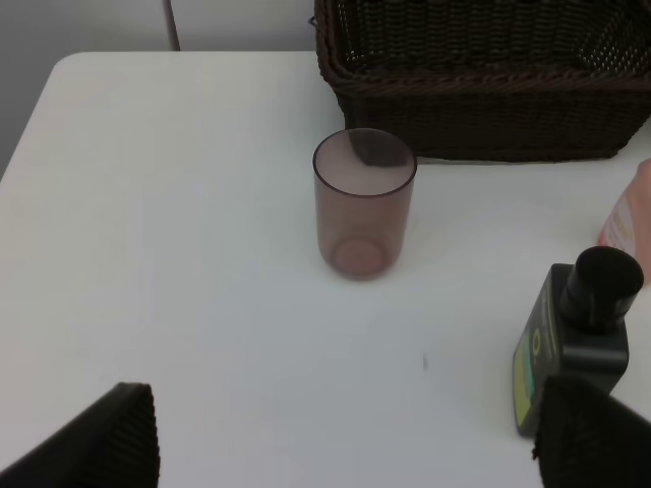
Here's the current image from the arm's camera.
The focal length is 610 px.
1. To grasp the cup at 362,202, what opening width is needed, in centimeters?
6.3 cm.
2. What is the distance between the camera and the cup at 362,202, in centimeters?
39.5 cm.
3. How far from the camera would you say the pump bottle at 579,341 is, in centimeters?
31.0 cm.
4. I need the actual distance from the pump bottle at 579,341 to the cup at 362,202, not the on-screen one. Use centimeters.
15.4 cm.
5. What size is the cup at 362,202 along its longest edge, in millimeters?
111 mm.
